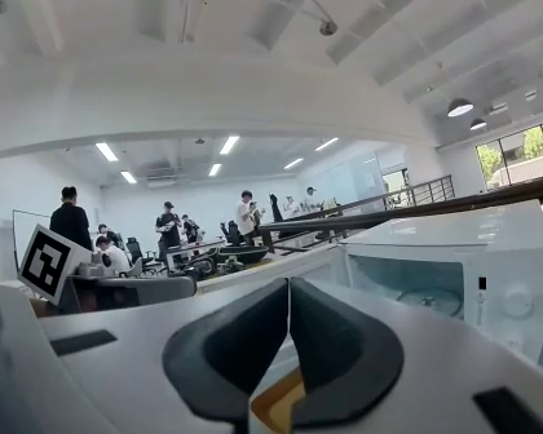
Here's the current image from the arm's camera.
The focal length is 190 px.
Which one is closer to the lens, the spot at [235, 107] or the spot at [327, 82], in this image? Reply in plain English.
The spot at [235, 107], I think.

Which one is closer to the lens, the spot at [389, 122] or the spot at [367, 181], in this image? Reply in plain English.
The spot at [389, 122], I think.

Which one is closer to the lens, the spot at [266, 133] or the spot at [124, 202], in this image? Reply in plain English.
The spot at [266, 133], I think.

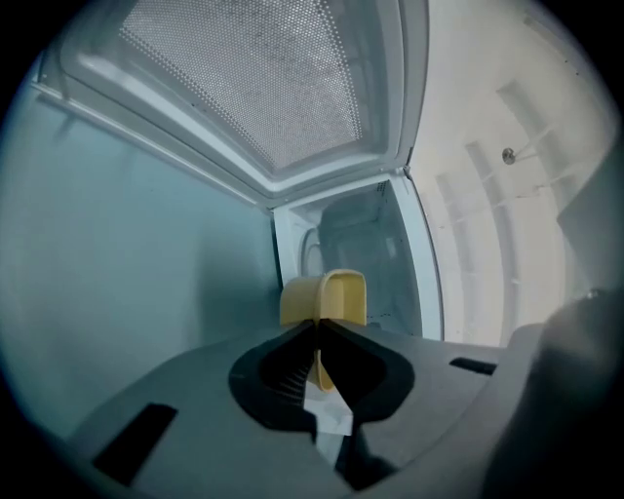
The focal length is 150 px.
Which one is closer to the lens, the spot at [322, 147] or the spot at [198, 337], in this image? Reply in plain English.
The spot at [198, 337], I think.

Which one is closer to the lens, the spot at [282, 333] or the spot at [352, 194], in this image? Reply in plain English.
The spot at [282, 333], I think.

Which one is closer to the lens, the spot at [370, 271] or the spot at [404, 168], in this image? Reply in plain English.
The spot at [404, 168], I think.

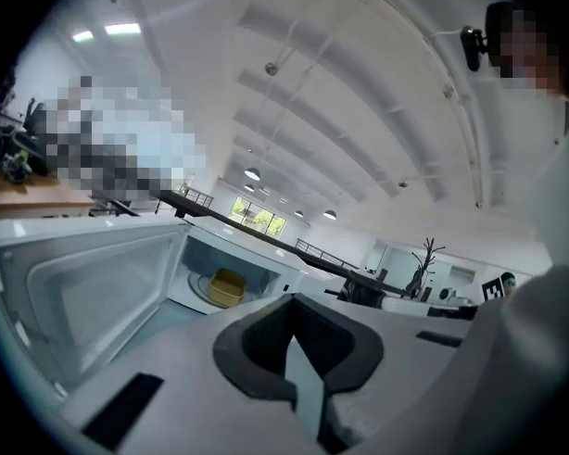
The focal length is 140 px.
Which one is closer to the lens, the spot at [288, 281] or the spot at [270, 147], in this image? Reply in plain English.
The spot at [288, 281], I think.

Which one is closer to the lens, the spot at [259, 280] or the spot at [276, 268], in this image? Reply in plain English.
The spot at [276, 268], I think.

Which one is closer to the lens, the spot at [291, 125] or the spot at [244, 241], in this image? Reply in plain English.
The spot at [244, 241], I think.

